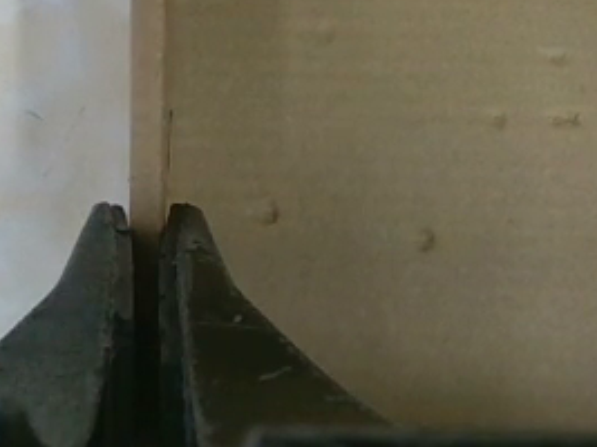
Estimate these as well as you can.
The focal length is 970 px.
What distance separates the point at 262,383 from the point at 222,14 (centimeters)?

About 10.5 cm

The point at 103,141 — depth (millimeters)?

About 179 mm

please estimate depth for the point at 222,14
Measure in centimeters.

About 17.6 cm

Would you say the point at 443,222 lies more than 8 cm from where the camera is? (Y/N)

Y

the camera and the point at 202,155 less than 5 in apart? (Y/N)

N

